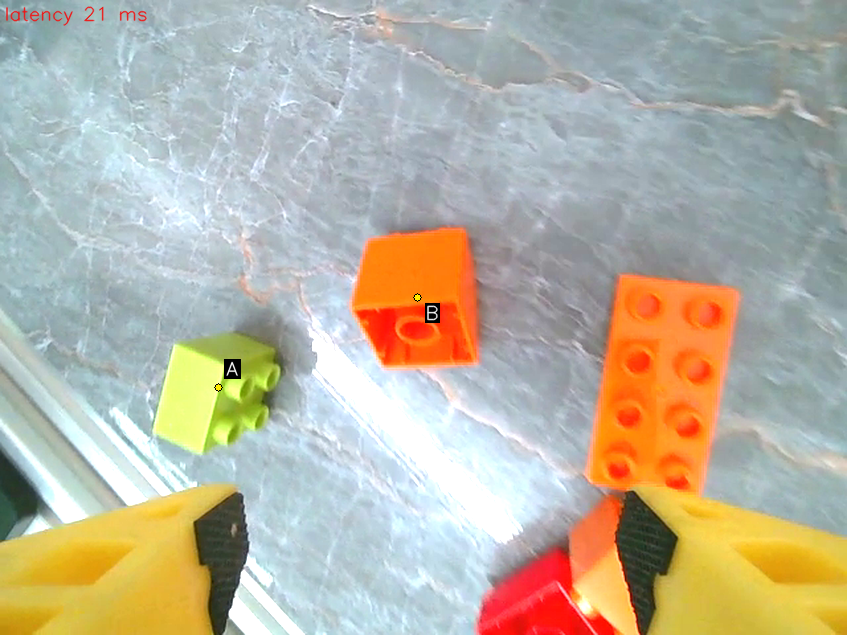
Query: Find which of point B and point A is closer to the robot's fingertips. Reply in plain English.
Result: If you compare point B and point A, the one nearest the gripper jaws is point B.
